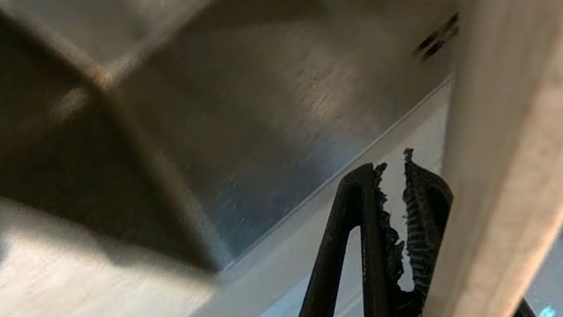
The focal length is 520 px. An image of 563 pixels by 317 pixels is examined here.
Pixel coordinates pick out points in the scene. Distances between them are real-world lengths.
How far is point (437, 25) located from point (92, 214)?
11.48 inches

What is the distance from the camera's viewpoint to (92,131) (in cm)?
39.5

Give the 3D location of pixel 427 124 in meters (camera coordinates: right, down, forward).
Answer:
(0.112, -0.026, 0.393)

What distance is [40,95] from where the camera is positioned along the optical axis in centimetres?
35.6

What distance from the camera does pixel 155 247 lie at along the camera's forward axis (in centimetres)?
32.8

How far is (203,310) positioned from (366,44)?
0.243 meters

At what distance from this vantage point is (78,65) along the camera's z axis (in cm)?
44.5

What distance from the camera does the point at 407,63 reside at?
41.1cm

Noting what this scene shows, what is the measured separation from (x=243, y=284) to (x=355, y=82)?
0.181 meters

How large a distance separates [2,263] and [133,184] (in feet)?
0.533

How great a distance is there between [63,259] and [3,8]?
218 mm

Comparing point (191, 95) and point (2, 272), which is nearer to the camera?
point (2, 272)

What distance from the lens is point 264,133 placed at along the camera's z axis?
0.425 meters

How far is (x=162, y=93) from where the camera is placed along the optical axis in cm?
45.7

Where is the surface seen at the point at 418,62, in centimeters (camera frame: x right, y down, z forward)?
(10.8, -7.6, 40.8)

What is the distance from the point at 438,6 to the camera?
16.46 inches

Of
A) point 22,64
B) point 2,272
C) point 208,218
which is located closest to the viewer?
point 2,272

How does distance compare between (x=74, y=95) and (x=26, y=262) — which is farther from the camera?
(x=74, y=95)

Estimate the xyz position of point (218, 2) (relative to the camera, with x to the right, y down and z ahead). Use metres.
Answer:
(-0.052, -0.132, 0.463)

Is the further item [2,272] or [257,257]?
[257,257]

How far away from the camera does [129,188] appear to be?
0.365 m

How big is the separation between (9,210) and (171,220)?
175mm

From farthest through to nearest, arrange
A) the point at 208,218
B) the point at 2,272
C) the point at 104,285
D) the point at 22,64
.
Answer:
1. the point at 208,218
2. the point at 22,64
3. the point at 104,285
4. the point at 2,272
